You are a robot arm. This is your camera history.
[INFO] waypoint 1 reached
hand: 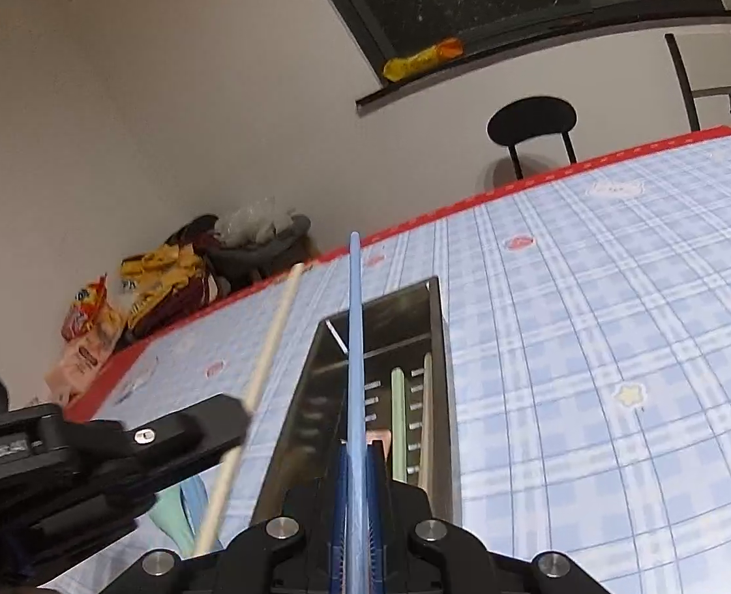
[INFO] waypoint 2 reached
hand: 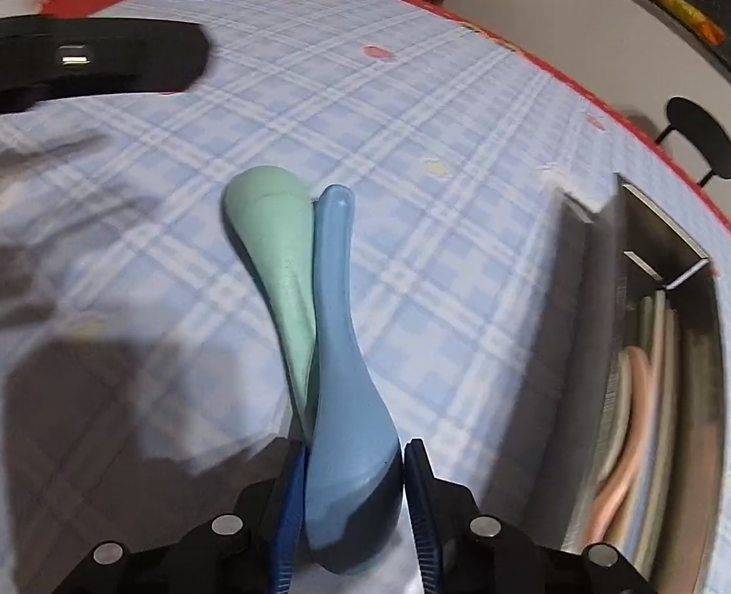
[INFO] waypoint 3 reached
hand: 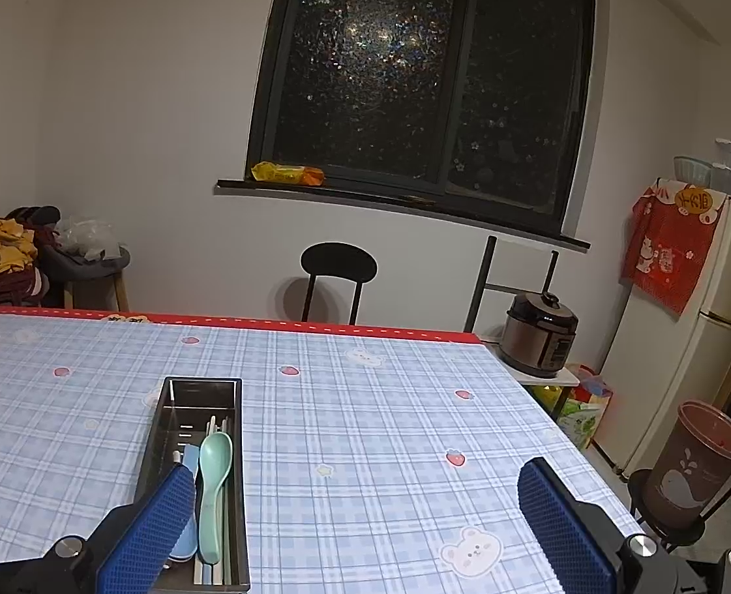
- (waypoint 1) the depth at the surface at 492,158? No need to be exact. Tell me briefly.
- The depth is 115 centimetres.
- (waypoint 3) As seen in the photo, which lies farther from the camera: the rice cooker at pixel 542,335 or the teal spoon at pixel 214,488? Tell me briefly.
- I think the rice cooker.
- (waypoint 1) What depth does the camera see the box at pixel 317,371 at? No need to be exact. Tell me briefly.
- Close to 26 centimetres.
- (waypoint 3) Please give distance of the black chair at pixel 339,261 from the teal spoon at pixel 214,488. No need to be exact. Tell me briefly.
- About 101 centimetres.
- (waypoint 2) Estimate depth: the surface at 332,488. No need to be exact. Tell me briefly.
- Roughly 10 centimetres.
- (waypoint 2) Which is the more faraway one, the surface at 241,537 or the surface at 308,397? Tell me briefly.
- The surface at 308,397.
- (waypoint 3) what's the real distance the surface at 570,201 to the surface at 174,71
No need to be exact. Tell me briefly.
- That's roughly 174 centimetres.
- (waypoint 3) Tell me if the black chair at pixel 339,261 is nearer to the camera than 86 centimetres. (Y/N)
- N
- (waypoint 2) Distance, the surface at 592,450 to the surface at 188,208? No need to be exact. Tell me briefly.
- Roughly 19 centimetres.
